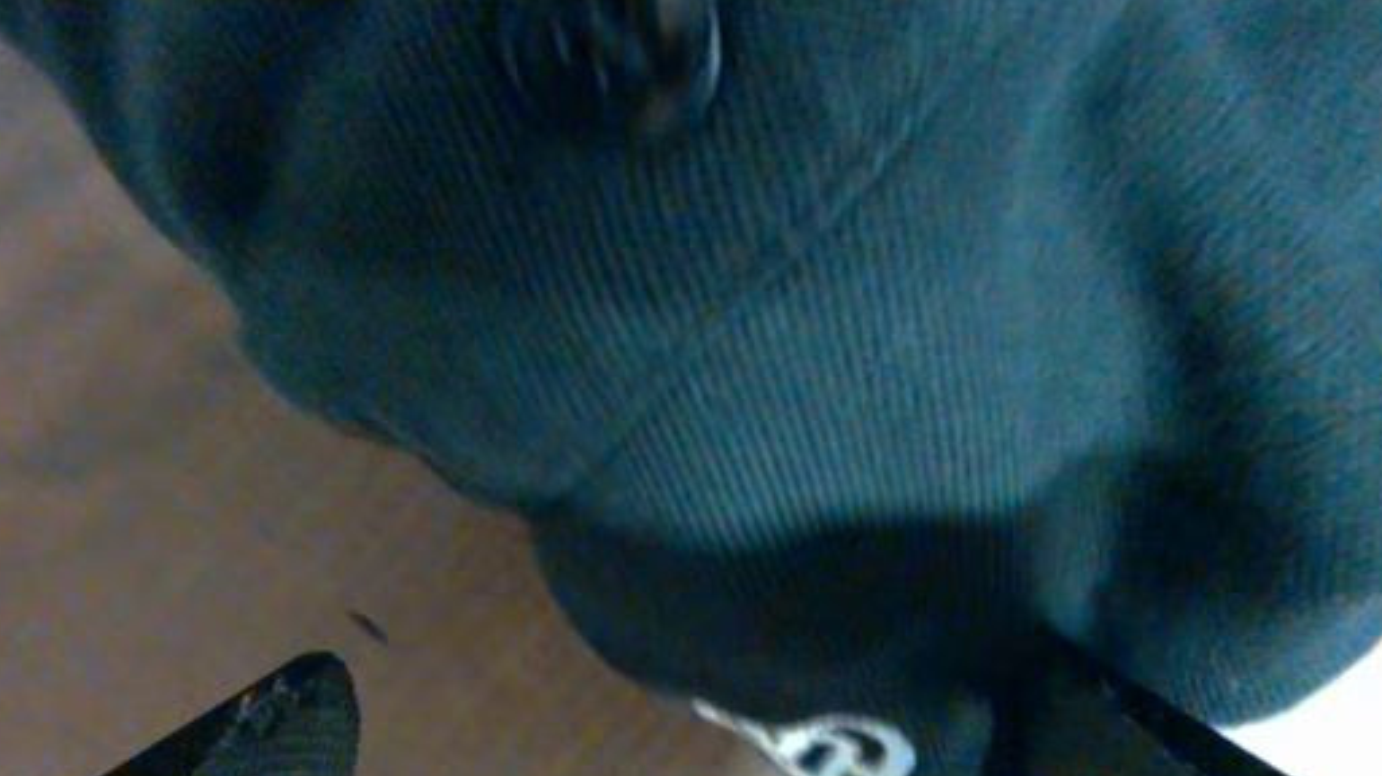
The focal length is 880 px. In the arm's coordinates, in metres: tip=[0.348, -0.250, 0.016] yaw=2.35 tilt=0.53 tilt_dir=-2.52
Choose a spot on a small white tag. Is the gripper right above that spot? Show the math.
Small white tag: pixel (841, 753)
Spot straight below the gripper: (687, 699)
Gap right in the picture ~ 0.014 m
Gap up in the picture ~ -0.001 m
Picture right, in the arm's axes = (cos(yaw), sin(yaw)) = (cos(2.35), sin(2.35)) = (-0.703, 0.711)
Picture up, in the arm's axes = (-sin(yaw), cos(yaw)) = (-0.711, -0.703)
Move = gap right * picture right + gap up * picture up = 0.014 * (-0.703, 0.711) + (-0.001) * (-0.711, -0.703) = (-0.009, 0.011) m
New position = tip + move = (0.348, -0.250) + (-0.009, 0.011) = (0.339, -0.239) m
Distance to move = sqrt((-0.009)**2 + 0.011**2) = 0.014 m
Lined up (within 0.02 m)? 0.014 < 0.02, so yes
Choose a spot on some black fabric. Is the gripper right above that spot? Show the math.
Black fabric: pixel (1027, 346)
Spot straight below the gripper: (687, 699)
Gap right in the picture ~ 0.025 m
Gap up in the picture ~ 0.036 m
Picture right, in the arm's axes = (cos(yaw), sin(yaw)) = (cos(2.35), sin(2.35)) = (-0.703, 0.711)
Picture up, in the arm's axes = (-sin(yaw), cos(yaw)) = (-0.711, -0.703)
Move = gap right * picture right + gap up * picture up = 0.025 * (-0.703, 0.711) + 0.036 * (-0.711, -0.703) = (-0.043, -0.008) m
New position = tip + move = (0.348, -0.250) + (-0.043, -0.008) = (0.305, -0.258) m
Distance to move = sqrt((-0.043)**2 + (-0.008)**2) = 0.044 m
Lined up (within 0.02 m)? 0.044 >= 0.02, so no
